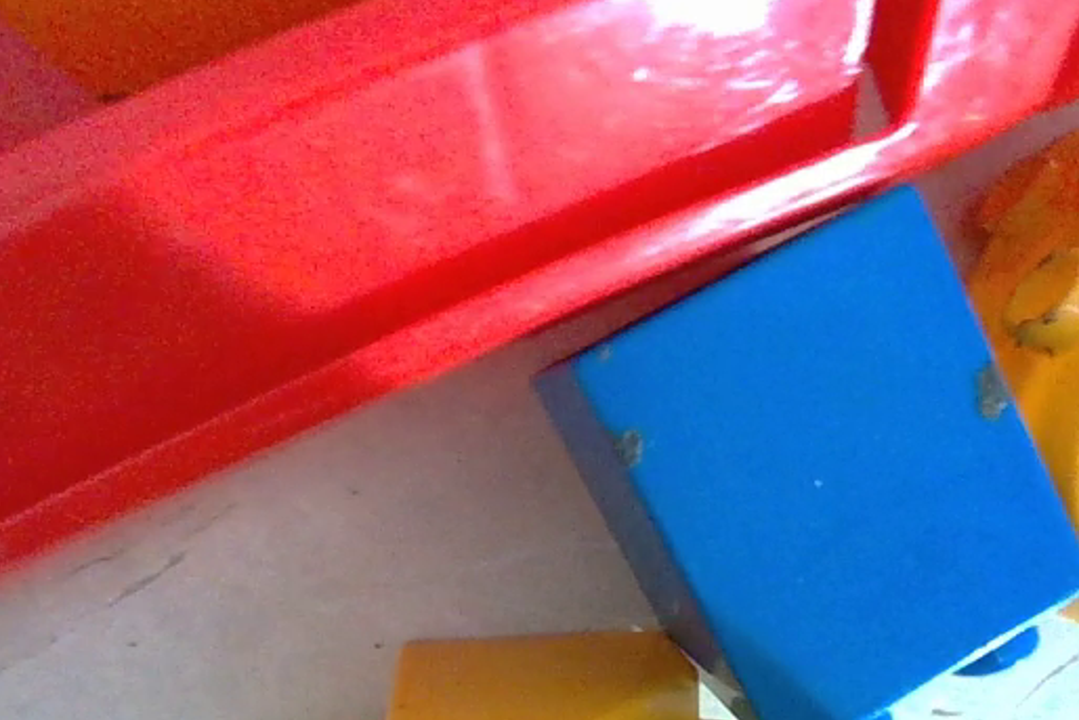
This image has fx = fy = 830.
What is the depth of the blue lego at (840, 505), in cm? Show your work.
Real size ≈ 3.7 cm
Endpoints: (722, 282), (931, 677)
Size in the image = √((931 − 722)² + (677 − 282)²) = 447 px
Depth = focal length × real size / size in the image = 830 × 3.7 / 447 = 6.9 cm
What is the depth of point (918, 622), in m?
0.07
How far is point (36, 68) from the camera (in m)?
0.08
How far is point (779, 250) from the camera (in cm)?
6.5
